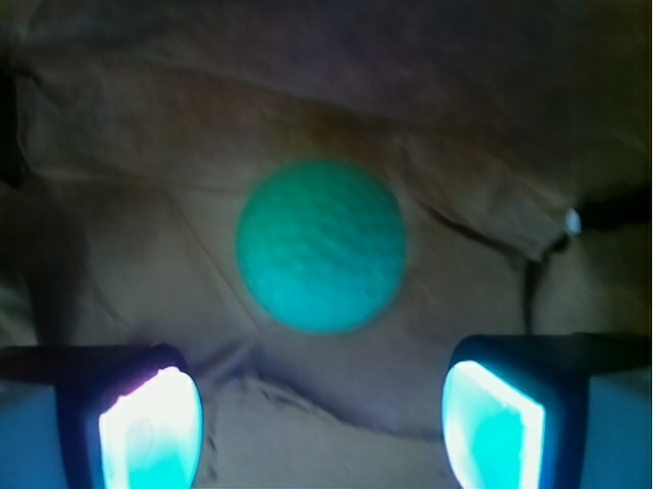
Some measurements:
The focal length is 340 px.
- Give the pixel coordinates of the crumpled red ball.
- The camera can't see the crumpled red ball from here.
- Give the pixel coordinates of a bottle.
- I don't see the bottle anywhere in the frame.
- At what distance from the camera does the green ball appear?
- 2.6in
